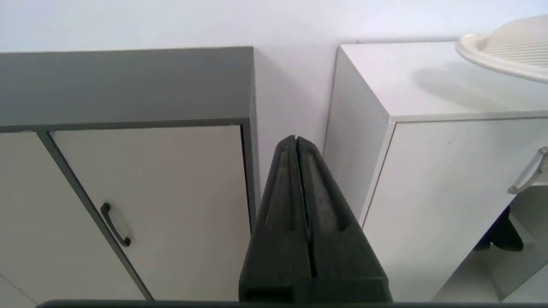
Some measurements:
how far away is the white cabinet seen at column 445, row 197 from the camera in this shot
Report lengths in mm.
Roughly 440 mm from the viewpoint.
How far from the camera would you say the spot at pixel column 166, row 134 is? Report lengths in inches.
Close to 13.6 in.
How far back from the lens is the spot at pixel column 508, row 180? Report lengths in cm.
Maybe 42.4 cm.
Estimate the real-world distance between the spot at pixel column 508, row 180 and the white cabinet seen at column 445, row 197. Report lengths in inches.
3.5 in
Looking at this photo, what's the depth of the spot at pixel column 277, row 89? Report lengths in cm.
Its depth is about 60.9 cm.
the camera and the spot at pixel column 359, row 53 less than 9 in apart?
No.
